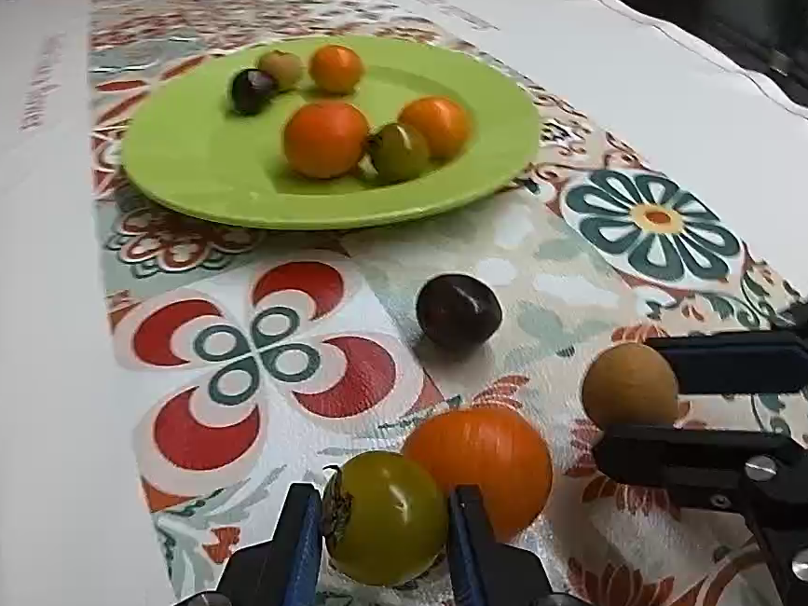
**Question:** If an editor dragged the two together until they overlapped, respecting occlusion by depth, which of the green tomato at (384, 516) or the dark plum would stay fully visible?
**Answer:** The green tomato.

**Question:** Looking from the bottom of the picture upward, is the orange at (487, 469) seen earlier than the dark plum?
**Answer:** Yes.

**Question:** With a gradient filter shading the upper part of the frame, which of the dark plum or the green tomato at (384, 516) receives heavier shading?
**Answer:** The dark plum.

